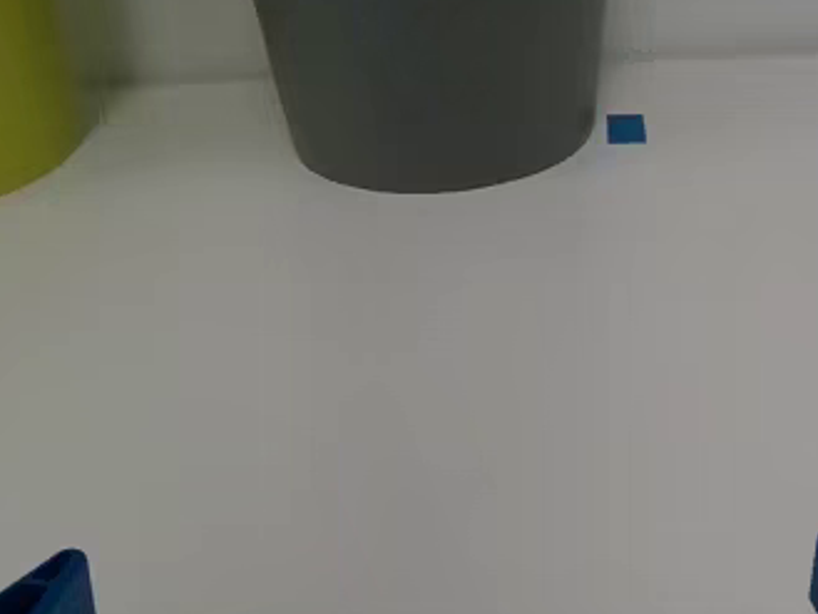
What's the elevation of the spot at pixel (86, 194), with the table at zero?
About 0.0 centimeters

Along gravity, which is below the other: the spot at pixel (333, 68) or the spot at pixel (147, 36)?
The spot at pixel (147, 36)

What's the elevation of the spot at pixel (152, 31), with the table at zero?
About 3.4 centimeters

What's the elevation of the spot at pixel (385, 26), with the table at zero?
About 8.1 centimeters

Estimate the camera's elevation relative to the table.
About 19.7 centimeters

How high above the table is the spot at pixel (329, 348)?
About 0.0 centimeters

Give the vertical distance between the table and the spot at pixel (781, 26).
About 1.6 centimeters

